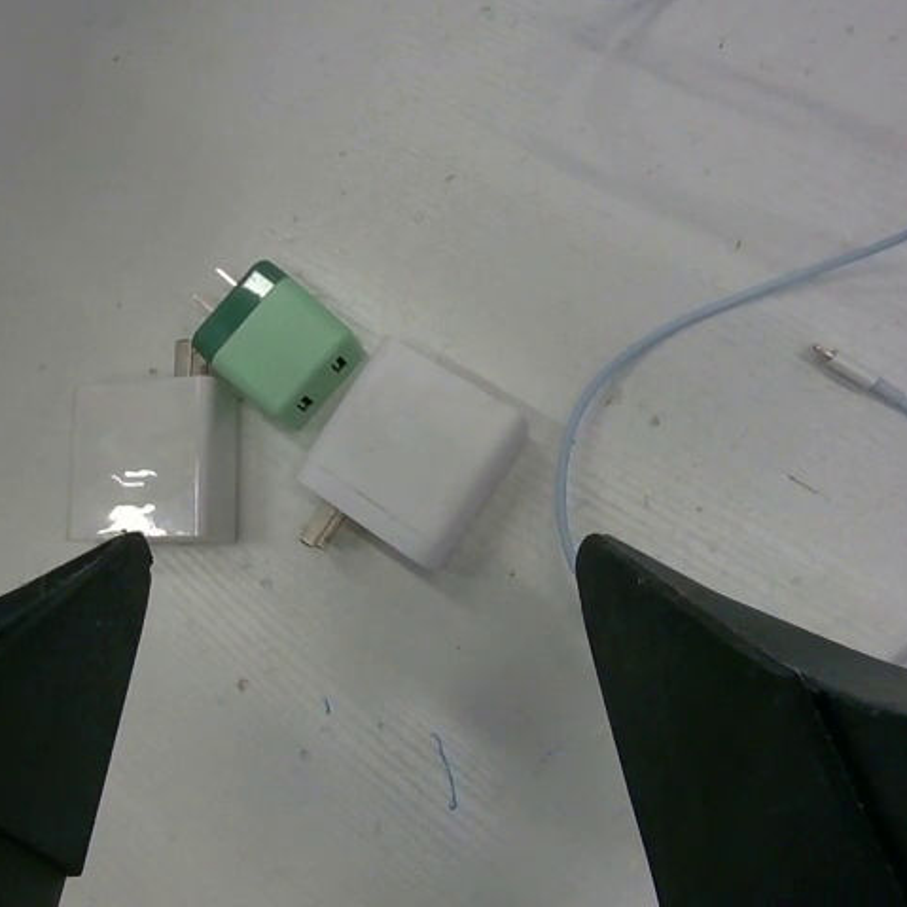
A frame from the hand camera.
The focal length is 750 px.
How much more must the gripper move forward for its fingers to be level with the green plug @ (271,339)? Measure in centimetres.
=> 11.0 centimetres
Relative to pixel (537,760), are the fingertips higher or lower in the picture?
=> higher
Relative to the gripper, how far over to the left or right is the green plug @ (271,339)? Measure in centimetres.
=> left by 3.2 centimetres
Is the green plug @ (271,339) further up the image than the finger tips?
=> yes
